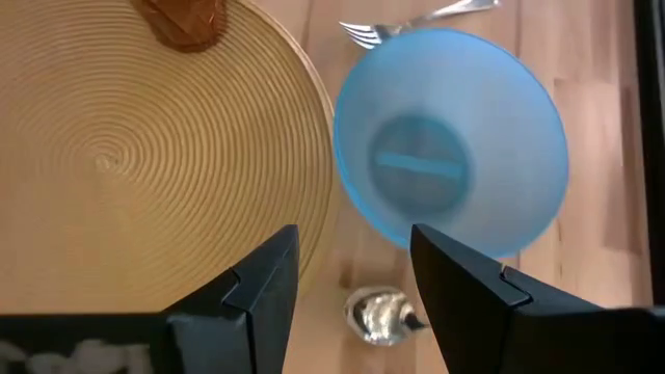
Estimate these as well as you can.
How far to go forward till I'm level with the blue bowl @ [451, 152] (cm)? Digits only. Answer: 19.9
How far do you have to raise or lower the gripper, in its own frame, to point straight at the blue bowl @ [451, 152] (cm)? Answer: down by 2.3
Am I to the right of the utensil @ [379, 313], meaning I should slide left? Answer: no
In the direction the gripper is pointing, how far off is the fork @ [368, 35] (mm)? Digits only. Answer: 251
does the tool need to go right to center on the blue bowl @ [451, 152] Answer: yes
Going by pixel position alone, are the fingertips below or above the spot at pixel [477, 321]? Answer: above
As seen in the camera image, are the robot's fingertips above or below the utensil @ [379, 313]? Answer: above
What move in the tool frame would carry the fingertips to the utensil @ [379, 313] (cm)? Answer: right by 2.6; down by 11.7; forward by 10.1
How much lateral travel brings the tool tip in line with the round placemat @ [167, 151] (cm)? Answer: left by 13.8
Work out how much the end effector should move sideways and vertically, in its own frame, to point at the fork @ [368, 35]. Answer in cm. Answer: right by 2.5; up by 7.5
